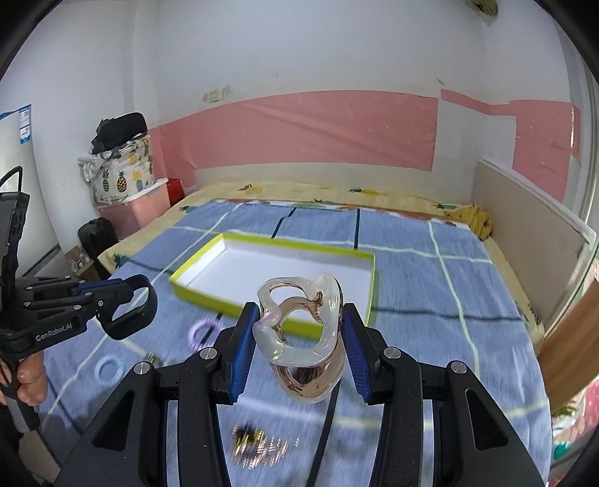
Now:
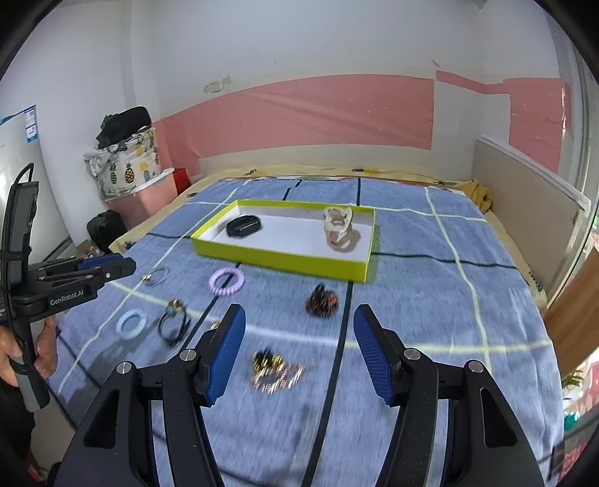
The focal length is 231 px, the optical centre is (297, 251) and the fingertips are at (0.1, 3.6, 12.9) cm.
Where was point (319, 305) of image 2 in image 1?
[306, 375]
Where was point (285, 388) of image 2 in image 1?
[267, 464]
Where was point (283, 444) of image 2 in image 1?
out of view
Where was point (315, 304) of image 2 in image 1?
[302, 374]
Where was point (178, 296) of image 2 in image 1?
[156, 344]
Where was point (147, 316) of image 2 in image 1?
[124, 365]
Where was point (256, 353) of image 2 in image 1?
[236, 427]
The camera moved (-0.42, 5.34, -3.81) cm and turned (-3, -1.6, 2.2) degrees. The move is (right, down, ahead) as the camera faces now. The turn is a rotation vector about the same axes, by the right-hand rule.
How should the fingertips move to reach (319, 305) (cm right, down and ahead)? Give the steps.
Match in image 1: (306, 375)
Lens distortion: too large to triangulate
Depth by eye ≈ 24.4 cm
Right of the camera = (x - centre x) · depth / focal length = (319 - 297) · 24.4 / 231 = 2.3 cm
Down from the camera = (y - centre y) · depth / focal length = (305 - 251) · 24.4 / 231 = 5.7 cm
From the fingertips = (right, down, depth) - fingertips = (2.3, 5.7, 24.4) - (0.1, 3.6, 12.9) = (2.2, 2.1, 11.5) cm
Between the fingers? no
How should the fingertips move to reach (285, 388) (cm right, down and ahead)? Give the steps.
Match in image 1: (267, 464)
Lens distortion: too large to triangulate
Depth by eye ≈ 18.1 cm
Right of the camera ≈ -1.1 cm
Down from the camera ≈ 12.2 cm
From the fingertips = (right, down, depth) - fingertips = (-1.1, 12.2, 18.1) - (0.1, 3.6, 12.9) = (-1.2, 8.6, 5.2) cm
Between the fingers? no
